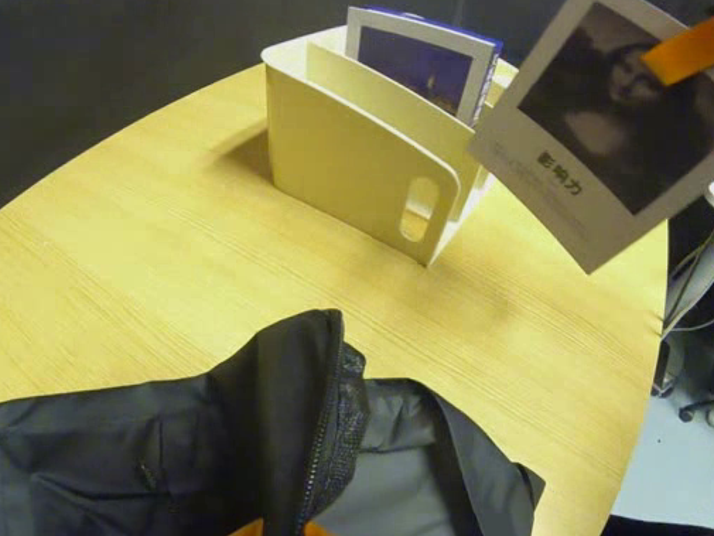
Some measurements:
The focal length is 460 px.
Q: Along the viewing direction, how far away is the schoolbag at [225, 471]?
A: Approximately 26.8 centimetres
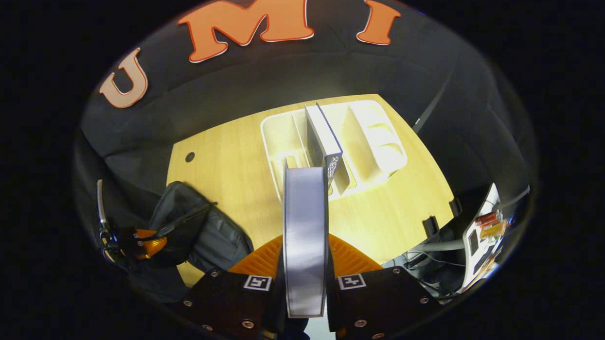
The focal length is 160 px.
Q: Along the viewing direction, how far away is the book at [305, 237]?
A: Approximately 11.5 centimetres
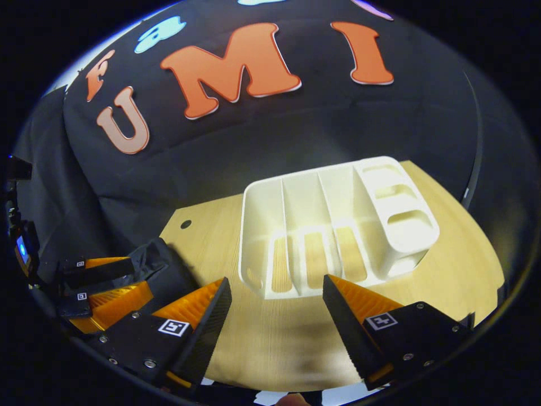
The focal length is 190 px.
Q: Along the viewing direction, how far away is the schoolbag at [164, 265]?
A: Approximately 42.0 centimetres
